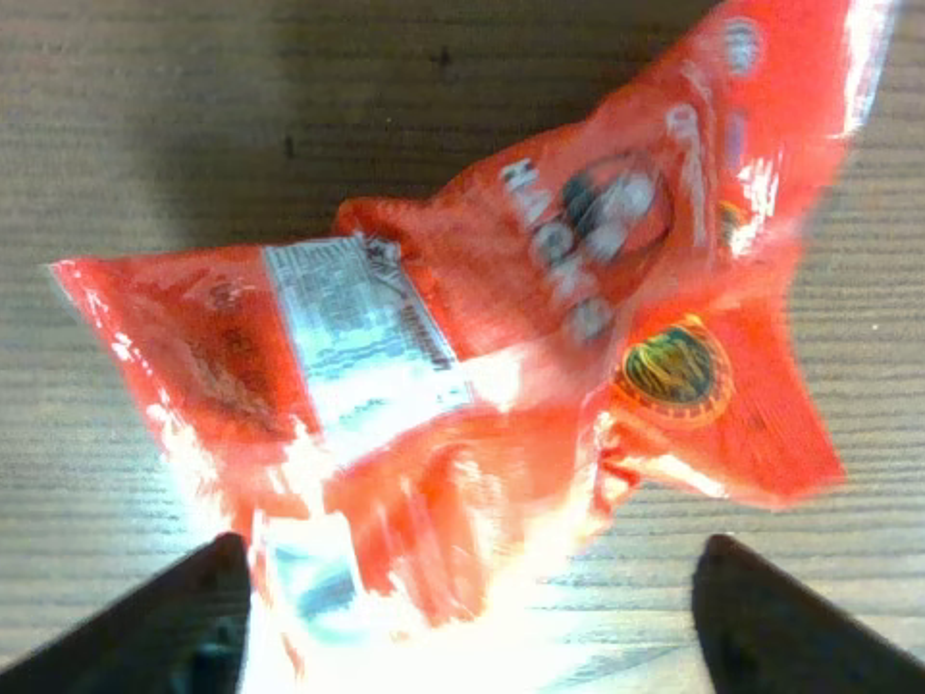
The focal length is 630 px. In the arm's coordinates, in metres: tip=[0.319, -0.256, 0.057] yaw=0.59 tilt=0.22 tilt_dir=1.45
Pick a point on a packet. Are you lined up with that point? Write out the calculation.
Packet: at (421, 378)
Where the gripper would land: (446, 497)
Offset right in the picture ≈ -0.005 m
Offset up in the picture ≈ 0.024 m
Picture right, in the arm's axes = (cos(yaw), sin(yaw)) = (cos(0.59), sin(0.59)) = (0.831, 0.556)
Picture up, in the arm's axes = (-sin(yaw), cos(yaw)) = (-0.556, 0.831)
Move = offset right · picture right + offset up · picture up = -0.005 · (0.831, 0.556) + 0.024 · (-0.556, 0.831) = (-0.017, 0.017) m
New position = tip + move = (0.319, -0.256) + (-0.017, 0.017) = (0.302, -0.239) m
Distance to move = √((-0.017)² + 0.017²) = 0.024 m
Lined up (within 0.02 m)? 0.024 ≥ 0.02, so no
